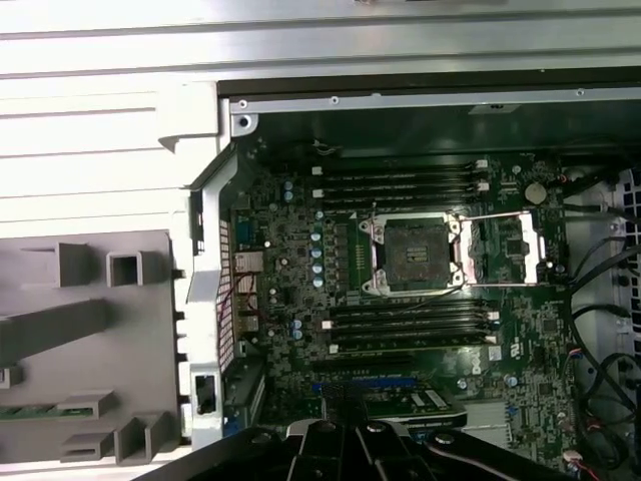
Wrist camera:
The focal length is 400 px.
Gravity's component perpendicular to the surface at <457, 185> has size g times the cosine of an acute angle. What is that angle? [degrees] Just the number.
5
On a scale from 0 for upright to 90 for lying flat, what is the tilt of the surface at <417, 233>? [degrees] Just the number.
89
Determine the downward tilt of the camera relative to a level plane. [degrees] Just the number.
87
